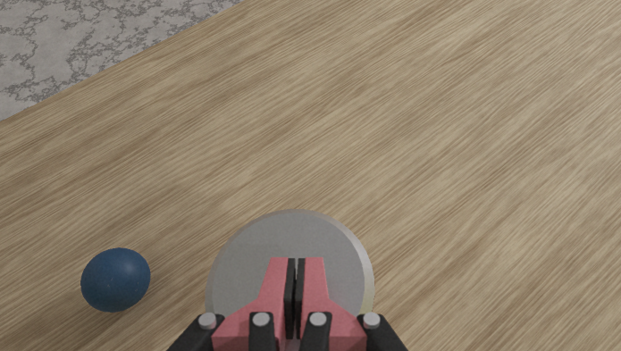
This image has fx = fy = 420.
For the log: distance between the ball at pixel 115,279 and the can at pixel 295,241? roughly 14.6 centimeters
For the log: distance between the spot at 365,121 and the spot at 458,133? roughly 7.7 centimeters
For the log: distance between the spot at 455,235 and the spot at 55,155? roughly 32.6 centimeters
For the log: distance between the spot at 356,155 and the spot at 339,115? roughly 4.5 centimeters
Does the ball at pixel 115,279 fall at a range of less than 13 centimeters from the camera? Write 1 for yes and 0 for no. 0
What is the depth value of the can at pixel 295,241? roughly 17.1 centimeters
